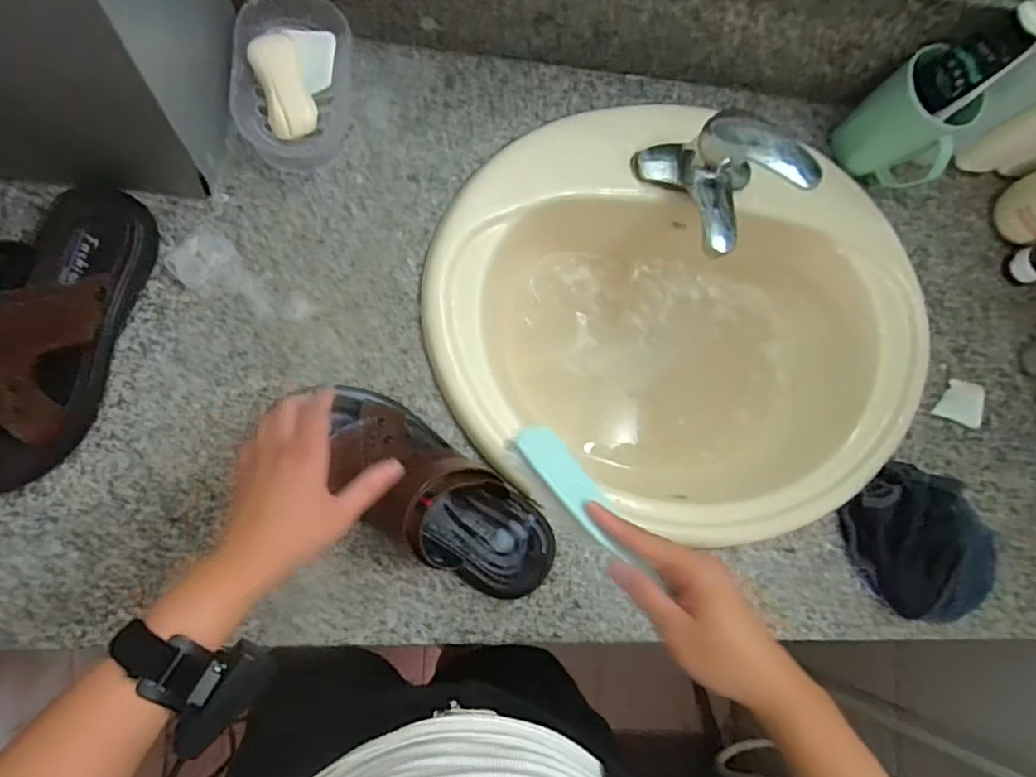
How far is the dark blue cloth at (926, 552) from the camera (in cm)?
60.0
